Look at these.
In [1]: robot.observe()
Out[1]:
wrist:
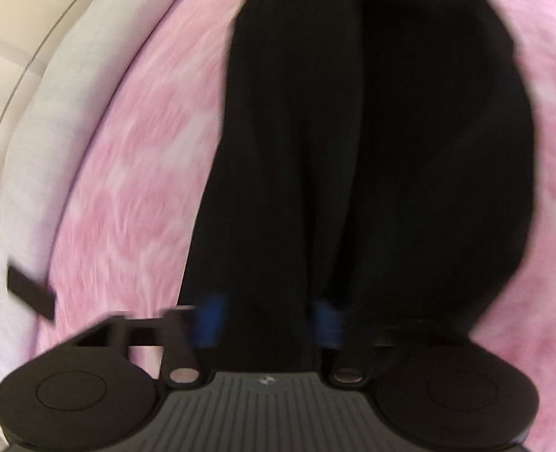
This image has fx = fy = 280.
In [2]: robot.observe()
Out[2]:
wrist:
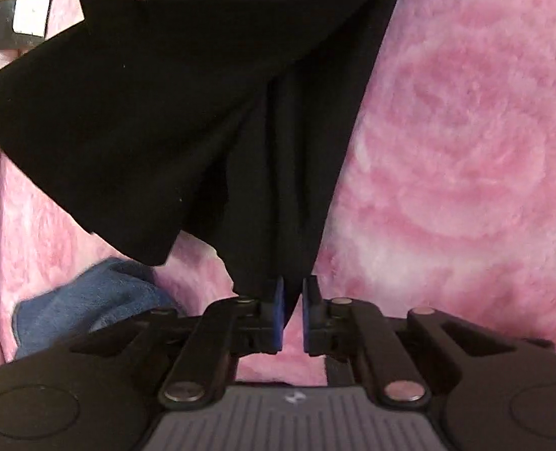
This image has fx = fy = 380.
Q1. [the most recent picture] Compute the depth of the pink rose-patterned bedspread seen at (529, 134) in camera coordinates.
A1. Roughly 128 millimetres.

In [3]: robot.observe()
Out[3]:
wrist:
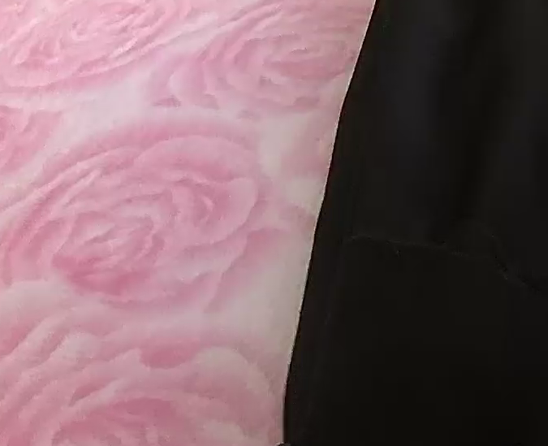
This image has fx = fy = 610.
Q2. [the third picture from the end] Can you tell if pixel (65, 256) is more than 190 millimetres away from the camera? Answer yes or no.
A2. Yes.

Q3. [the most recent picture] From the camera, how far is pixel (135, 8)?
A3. Roughly 351 millimetres.

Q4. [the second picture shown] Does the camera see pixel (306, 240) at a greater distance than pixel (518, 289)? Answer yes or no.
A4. Yes.

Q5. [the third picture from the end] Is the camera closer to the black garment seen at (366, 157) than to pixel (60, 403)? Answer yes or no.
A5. No.

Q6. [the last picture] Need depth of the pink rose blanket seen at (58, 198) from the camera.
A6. Roughly 256 millimetres.

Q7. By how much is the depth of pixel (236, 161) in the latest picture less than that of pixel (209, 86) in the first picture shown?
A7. 71 millimetres.

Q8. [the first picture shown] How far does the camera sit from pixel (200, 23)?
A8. Roughly 391 millimetres.

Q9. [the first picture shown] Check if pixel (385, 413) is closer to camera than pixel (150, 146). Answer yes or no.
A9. Yes.

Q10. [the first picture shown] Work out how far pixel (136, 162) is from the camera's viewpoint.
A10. Roughly 353 millimetres.

